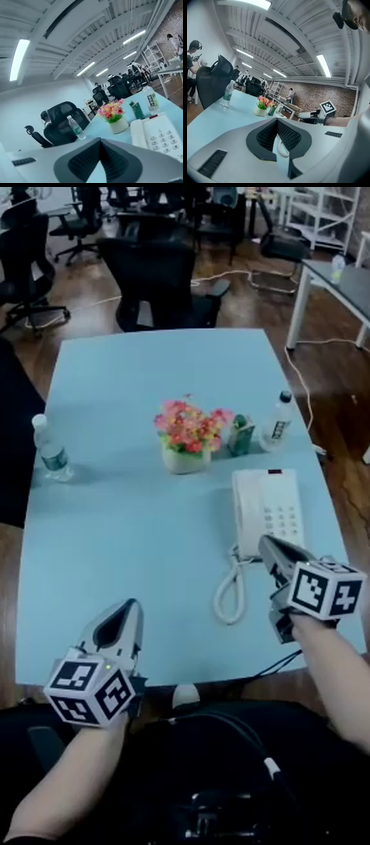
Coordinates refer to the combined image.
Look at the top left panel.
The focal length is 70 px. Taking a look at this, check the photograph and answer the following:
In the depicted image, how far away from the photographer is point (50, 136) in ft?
1.700

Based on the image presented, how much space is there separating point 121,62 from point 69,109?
15.837ft

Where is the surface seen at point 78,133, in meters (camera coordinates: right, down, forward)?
(-0.112, 0.331, 0.534)

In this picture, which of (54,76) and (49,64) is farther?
(54,76)

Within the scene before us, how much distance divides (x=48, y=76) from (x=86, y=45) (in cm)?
225.2

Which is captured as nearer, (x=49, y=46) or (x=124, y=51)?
(x=49, y=46)

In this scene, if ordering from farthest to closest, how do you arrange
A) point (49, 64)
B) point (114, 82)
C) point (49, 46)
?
point (49, 64) > point (49, 46) > point (114, 82)

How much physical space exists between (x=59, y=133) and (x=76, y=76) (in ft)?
15.111

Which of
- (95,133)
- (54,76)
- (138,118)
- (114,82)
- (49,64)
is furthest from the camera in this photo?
(54,76)

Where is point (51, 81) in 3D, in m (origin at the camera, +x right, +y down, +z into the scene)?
(-1.925, -0.510, 3.375)

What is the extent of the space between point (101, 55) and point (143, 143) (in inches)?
172.90

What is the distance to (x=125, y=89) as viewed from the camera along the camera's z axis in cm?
130.4

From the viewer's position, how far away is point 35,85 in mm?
2732

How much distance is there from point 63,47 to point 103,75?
3.205m

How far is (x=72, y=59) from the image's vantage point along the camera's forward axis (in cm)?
290.8

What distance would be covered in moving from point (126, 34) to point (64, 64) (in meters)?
3.489

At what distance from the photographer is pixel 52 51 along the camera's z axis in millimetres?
2303

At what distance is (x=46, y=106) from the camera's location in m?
2.654

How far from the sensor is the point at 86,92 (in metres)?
4.873

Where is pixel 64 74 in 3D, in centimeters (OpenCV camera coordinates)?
(-156.1, -100.2, 424.5)

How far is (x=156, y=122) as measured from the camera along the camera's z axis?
20.1 centimetres

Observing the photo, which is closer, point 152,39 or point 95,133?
point 95,133

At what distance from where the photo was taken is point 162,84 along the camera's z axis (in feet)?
4.448
